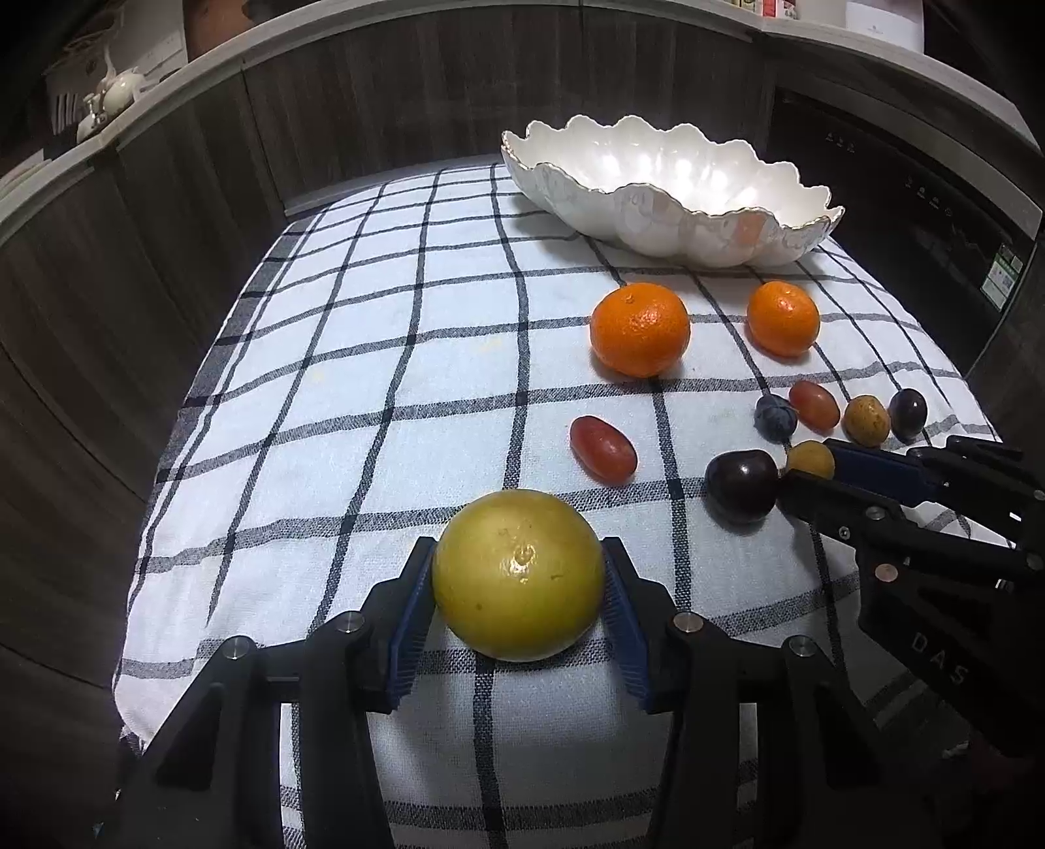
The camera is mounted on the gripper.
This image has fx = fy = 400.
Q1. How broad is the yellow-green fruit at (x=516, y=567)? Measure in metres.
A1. 0.043 m

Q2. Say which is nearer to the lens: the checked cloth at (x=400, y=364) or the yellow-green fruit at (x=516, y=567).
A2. the yellow-green fruit

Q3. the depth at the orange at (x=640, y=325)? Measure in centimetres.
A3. 15.7 cm

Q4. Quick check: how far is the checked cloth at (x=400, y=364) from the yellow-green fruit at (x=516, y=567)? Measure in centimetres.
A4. 13.9 cm

